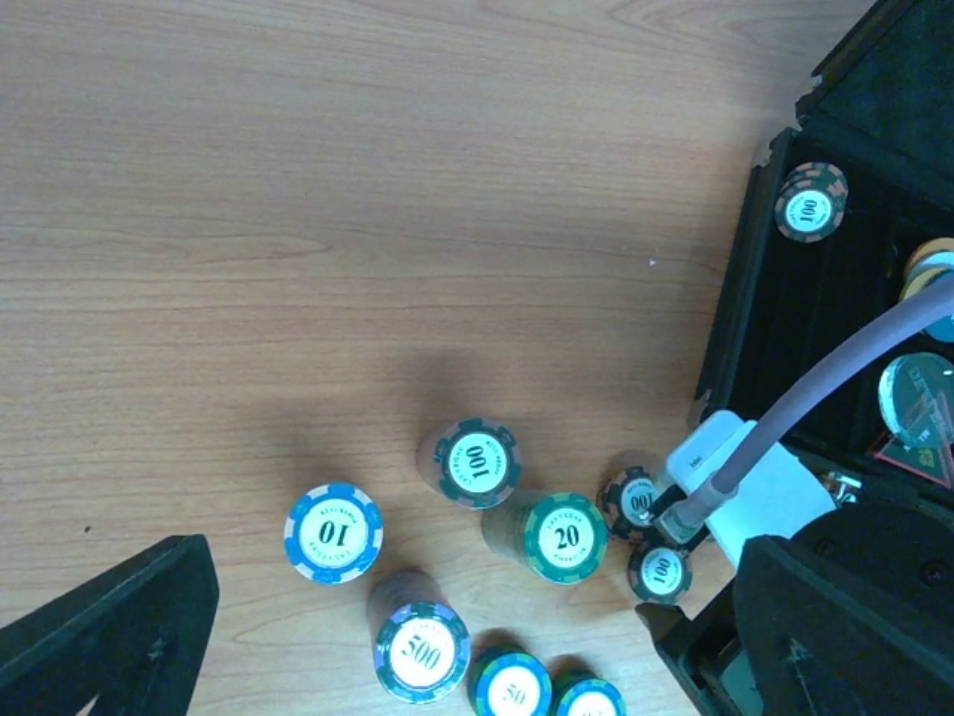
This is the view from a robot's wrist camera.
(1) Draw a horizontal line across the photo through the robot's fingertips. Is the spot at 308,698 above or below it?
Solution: The spot at 308,698 appears below the robot's fingertips in the photo.
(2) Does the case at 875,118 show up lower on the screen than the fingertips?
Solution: No.
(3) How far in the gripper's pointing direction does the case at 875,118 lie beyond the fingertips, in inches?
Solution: 12.8in forward.
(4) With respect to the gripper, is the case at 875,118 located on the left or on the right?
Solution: Pretty sure it's right.
